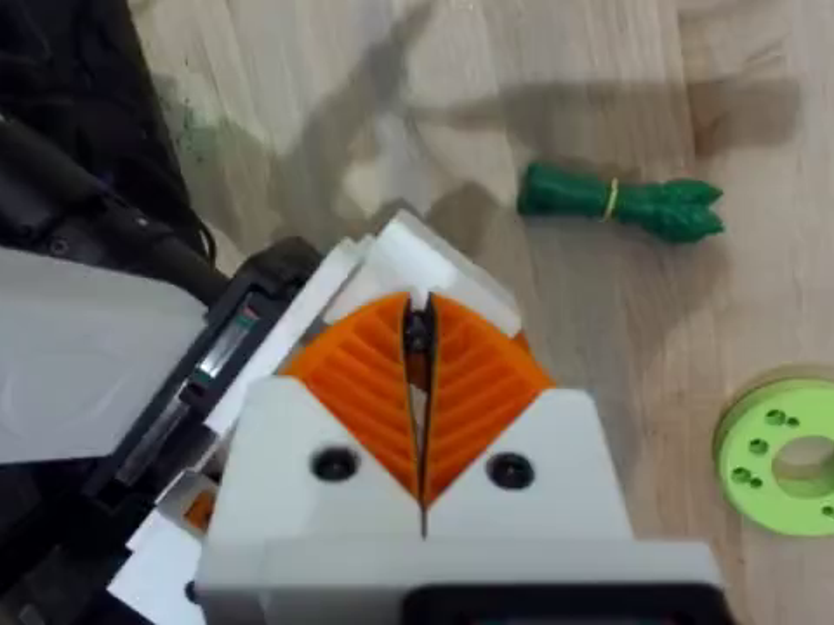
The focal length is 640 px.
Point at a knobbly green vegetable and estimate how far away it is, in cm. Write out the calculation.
Location: (622, 202)
Endpoints: (520, 191), (719, 215)
Span in the image = sqrt((719 - 520)**2 + (215 - 191)**2) = 200 px
Actual span ~ 9.8 cm
Distance from the camera = focal length * actual span / span in the image = 640 * 9.8 / 200 = 31.4 cm
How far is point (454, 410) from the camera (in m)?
0.136
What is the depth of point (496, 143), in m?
0.349
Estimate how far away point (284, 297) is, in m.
0.196
